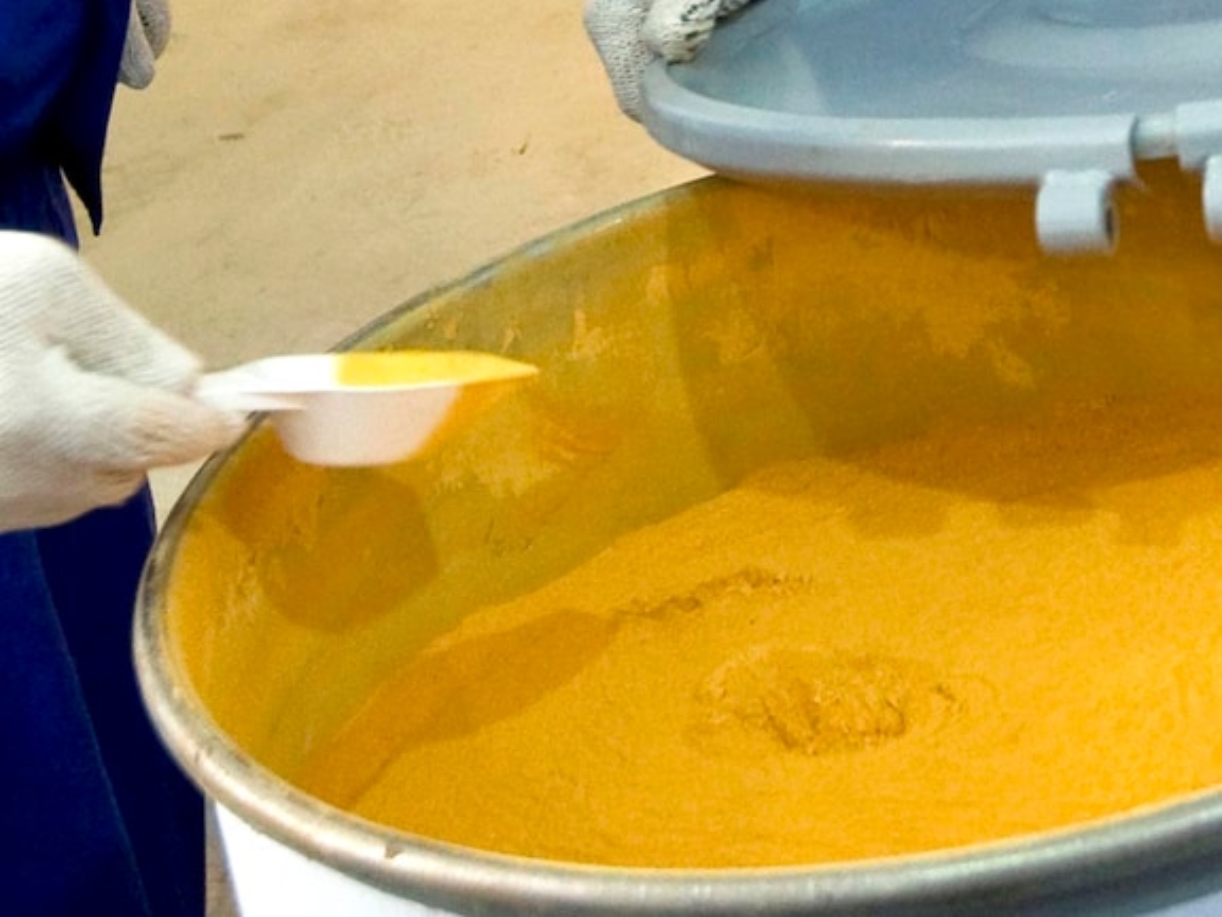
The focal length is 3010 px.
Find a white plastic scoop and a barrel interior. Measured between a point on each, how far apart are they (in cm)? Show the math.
White plastic scoop: at (357, 398), depth ≈ 100.7 cm
Barrel interior: at (906, 357), depth ≈ 128.1 cm
Difference in the image plane ≈ 18.3 cm
Depth difference = 128.1 - 100.7 = 27.4 cm
Distance = √(difference in the image plane² + depth difference²) = √(18.3² + 27.4²) = 32.9 cm
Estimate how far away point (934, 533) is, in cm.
121.7
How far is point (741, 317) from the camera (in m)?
1.242
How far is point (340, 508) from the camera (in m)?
1.137
